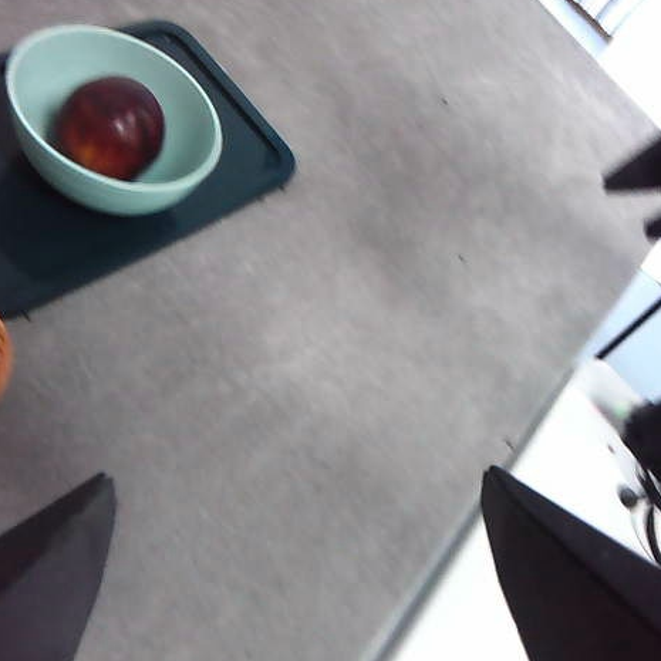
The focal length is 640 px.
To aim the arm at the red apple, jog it 109 millimeters left and 56 millimeters up.
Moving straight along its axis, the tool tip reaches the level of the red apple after 285 millimeters.
